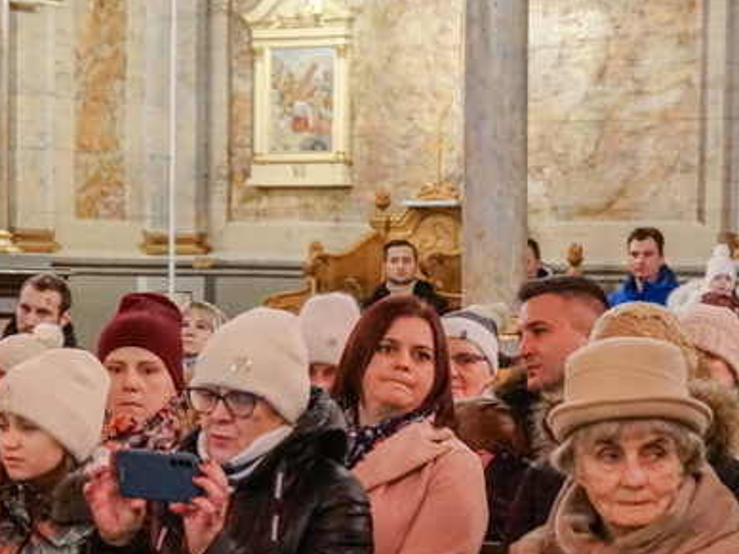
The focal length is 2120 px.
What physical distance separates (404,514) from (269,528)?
0.64 meters

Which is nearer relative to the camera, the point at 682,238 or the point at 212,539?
the point at 212,539

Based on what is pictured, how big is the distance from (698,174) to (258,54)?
454 centimetres

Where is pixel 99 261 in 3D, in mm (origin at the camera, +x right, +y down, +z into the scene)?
(-2458, -136, 19442)

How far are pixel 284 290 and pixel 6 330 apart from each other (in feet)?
22.1

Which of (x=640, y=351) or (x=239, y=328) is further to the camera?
(x=239, y=328)

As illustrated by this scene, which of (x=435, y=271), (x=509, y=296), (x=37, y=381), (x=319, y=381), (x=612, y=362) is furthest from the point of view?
(x=435, y=271)

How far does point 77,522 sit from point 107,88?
50.8 feet

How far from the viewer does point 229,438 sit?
4.62m

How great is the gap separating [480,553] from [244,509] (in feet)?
3.13

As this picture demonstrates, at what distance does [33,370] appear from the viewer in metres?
4.65

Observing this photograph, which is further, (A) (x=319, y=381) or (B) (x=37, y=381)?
(A) (x=319, y=381)

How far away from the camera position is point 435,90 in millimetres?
18496

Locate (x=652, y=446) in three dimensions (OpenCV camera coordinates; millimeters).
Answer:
(503, 301, 3748)

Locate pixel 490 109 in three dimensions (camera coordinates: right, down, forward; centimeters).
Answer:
(77, -107, 1356)

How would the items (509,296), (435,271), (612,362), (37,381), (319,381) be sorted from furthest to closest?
1. (435,271)
2. (509,296)
3. (319,381)
4. (37,381)
5. (612,362)

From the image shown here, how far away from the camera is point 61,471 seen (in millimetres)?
4688

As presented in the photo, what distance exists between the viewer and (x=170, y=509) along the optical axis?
4.03 metres

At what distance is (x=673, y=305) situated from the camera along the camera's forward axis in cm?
1172

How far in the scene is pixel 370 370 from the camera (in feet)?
16.9

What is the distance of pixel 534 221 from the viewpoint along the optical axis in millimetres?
17961

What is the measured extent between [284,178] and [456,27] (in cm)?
223

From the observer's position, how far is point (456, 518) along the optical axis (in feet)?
16.0
